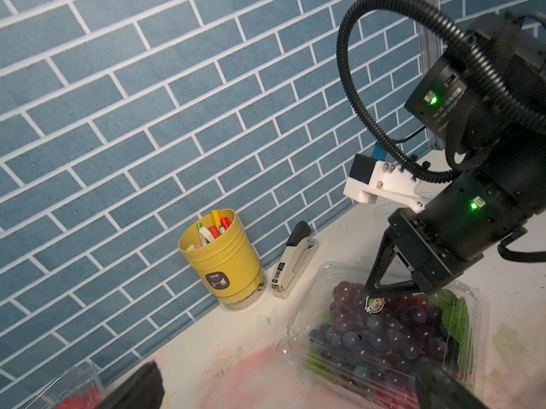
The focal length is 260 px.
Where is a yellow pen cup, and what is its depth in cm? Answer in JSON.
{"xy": [220, 257], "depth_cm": 43.4}
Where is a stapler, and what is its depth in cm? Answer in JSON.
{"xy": [294, 259], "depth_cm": 50.4}
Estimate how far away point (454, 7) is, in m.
0.556
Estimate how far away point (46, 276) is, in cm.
43.0
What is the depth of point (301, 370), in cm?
36.2
